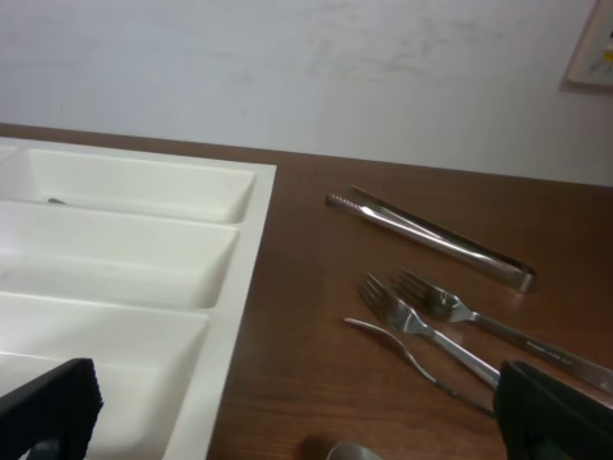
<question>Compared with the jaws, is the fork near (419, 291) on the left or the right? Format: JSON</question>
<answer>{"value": "right"}</answer>
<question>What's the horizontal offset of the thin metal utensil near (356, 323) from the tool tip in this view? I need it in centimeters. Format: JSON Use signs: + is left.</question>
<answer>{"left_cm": -5.0}</answer>
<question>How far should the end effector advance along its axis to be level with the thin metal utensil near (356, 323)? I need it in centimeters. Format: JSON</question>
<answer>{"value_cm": 19.6}</answer>
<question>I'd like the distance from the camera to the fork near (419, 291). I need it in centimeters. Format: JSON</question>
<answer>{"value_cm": 36.0}</answer>
